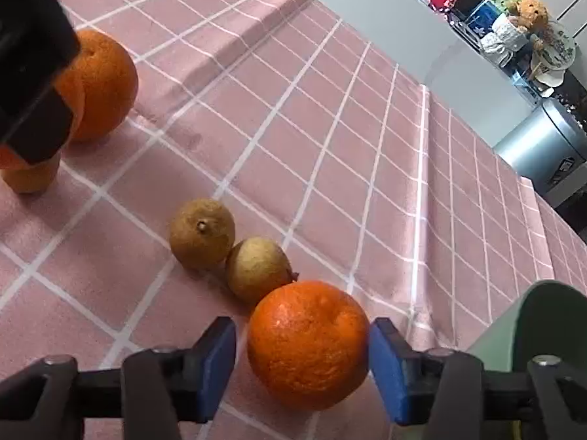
If this photo were flipped left-to-right, would the orange at (306, 337) appear to the left or right of the yellow fruit at (201, 236)?
(A) right
(B) left
Answer: B
Which side of the orange at (306, 337) would I tap, right or left as seen in the image, to move it closer to the yellow fruit at (201, 236)?
(A) left
(B) right
Answer: B
